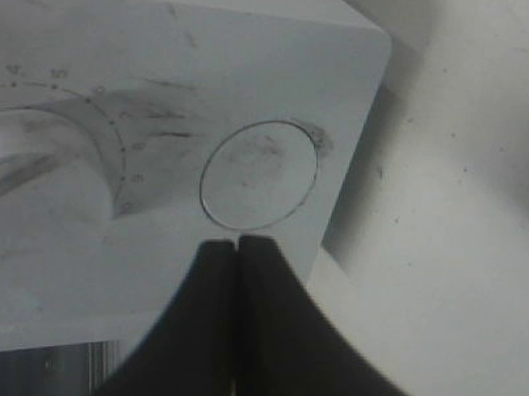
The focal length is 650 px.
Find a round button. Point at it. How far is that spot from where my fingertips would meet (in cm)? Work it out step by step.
Where the fingertips would meet: at (233, 286), depth ≈ 12.0 cm
Round button: at (260, 175), depth ≈ 18.1 cm
Forward = object depth - fingertip depth = 18.1 - 12.0 = 6.1 cm
Right of the fingertips ≈ 0.8 cm
Down from the fingertips ≈ -1.5 cm
Total distance = √(forward² + right² + down²) = √(6.1² + 0.8² + (-1.5)²) = 6.3 cm
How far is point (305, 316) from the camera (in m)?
0.088
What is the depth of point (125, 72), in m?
0.151
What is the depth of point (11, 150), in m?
0.134
